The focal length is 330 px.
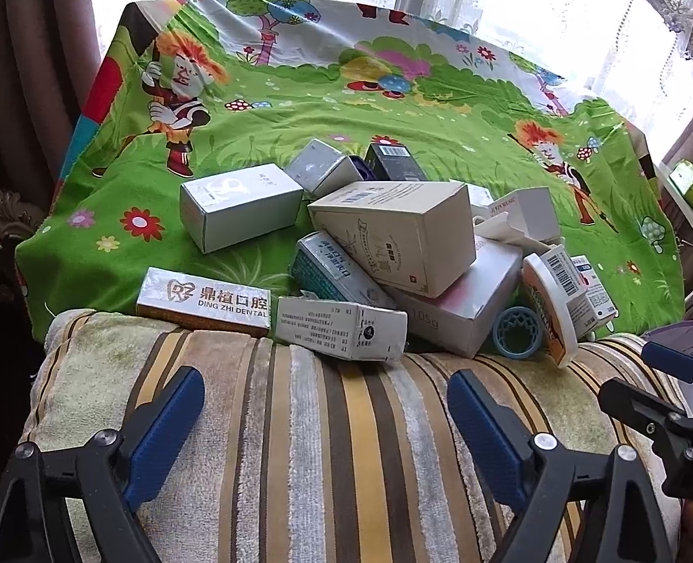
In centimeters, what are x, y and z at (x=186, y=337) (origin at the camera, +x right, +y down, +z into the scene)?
(-7.7, 2.7, 14.5)

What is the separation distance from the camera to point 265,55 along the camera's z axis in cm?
42.5

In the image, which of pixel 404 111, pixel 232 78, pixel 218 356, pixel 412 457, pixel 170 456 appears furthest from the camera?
pixel 404 111

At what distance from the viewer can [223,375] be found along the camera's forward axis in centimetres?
12.7

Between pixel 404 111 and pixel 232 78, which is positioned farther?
pixel 404 111

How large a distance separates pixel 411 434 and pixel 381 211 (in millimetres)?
113

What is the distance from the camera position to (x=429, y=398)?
0.445ft

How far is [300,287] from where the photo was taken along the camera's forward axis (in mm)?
225

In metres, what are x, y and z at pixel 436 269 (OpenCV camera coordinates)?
(0.049, -0.006, 0.174)

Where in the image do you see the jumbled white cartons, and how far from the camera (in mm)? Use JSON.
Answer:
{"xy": [384, 250], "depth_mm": 189}

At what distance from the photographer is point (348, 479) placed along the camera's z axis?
9.8 centimetres

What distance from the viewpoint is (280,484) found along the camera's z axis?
3.61 inches

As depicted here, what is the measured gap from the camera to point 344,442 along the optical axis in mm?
109

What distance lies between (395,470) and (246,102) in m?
0.442

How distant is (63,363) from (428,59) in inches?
26.37

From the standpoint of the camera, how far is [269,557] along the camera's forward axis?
0.071m

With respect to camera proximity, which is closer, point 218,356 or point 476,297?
point 218,356

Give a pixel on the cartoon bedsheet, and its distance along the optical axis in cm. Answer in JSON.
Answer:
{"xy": [331, 122], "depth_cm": 38.1}

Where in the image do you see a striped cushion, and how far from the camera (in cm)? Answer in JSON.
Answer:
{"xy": [331, 443], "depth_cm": 10.8}

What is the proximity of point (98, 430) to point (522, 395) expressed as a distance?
0.194 metres
